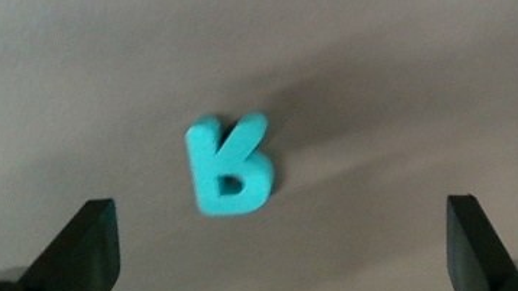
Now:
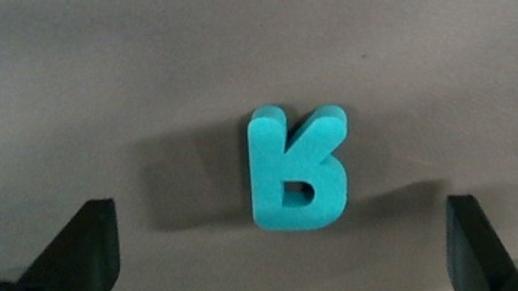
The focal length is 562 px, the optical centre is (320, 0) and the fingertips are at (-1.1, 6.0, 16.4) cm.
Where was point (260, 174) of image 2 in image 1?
[198, 172]
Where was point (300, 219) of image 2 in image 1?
[234, 205]
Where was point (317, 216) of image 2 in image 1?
[248, 202]
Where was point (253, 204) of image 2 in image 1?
[197, 197]
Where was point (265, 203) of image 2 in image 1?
[205, 195]
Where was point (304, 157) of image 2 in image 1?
[231, 156]
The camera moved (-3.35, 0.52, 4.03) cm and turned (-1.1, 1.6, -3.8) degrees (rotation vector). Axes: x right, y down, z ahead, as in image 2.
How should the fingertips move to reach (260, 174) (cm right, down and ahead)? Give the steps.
Same point in image 1: (198, 172)
Lens distortion: small
Corrected for the turn = (198, 172) rotated by (1.1, -1.6, 3.8) degrees = (171, 152)
Disparity in x = 171 - 260 = -89 px
Pixels from centre = 171 - 320 = -149 px
Depth = (focal length * move right - pixels from centre * move ahead) / disparity = (562 * (-3.35) - (-149) * 4.03) / (-89) = (-1882.7 - (-600.47)) / (-89) = -1282.23 / (-89) = 14.4 cm
Right of the camera = (x - centre x) * depth / focal length = (260 - 320) * 14.4 / 562 = -1.5 cm
Down from the camera = (y - centre y) * depth / focal length = (174 - 0) * 14.4 / 562 = 4.5 cm
Offset = (right, down, depth) - fingertips = (-1.5, 4.5, 14.4) - (-1.1, 6.0, 16.4) = (-0.4, -1.5, -2.0) cm
Would closing now pinch that exact spot? maybe
